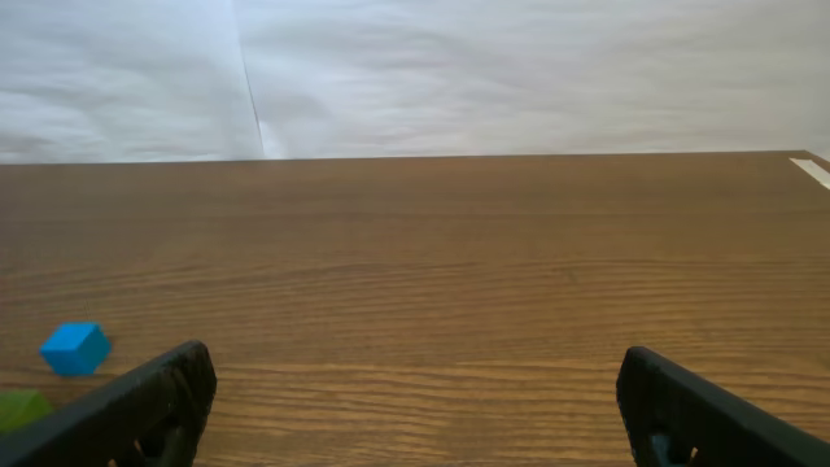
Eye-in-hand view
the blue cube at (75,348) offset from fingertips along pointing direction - 14.9 cm
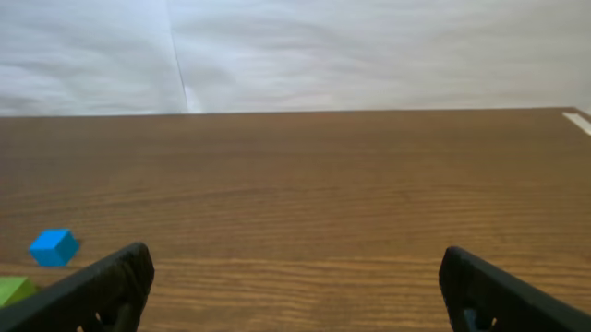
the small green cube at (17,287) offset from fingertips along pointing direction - 10.2 cm
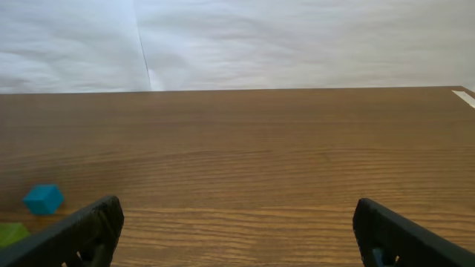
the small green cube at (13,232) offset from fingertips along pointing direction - 10.1 cm
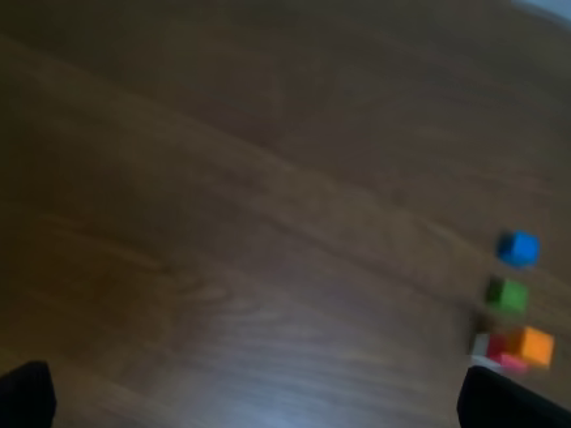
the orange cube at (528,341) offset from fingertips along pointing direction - 23.2 cm
